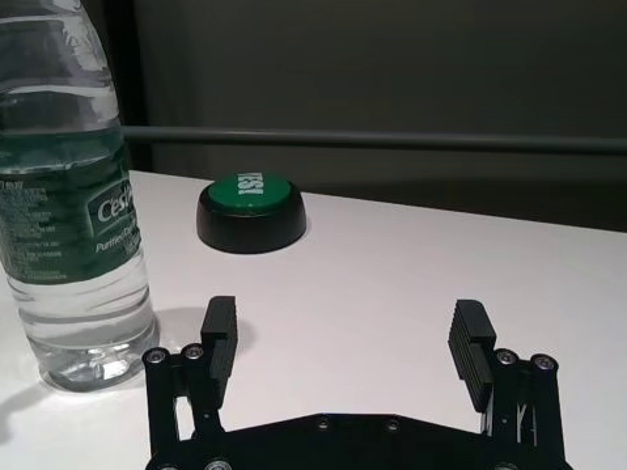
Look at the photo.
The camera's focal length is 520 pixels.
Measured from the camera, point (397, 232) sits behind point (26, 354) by 12 cm.
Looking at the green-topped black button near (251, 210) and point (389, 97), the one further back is point (389, 97).
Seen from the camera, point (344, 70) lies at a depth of 87 cm.
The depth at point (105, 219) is 23 cm.
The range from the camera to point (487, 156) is 92 cm.
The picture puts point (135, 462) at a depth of 23 cm.
